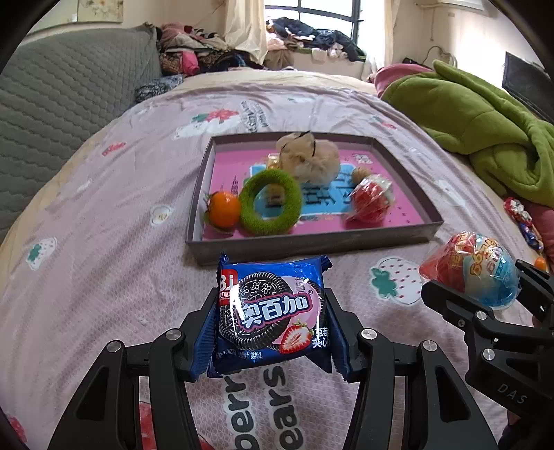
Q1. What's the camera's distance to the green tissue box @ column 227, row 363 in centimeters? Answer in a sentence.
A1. I can't find the green tissue box in this picture.

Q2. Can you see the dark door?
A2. no

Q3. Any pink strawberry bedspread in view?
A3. yes

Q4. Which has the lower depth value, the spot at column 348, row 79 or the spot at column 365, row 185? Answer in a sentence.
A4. It looks like the spot at column 365, row 185 is nearer.

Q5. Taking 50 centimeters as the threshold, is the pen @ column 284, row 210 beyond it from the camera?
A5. I don't see any pen in this image.

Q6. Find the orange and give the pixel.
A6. column 224, row 209

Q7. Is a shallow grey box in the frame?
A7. yes

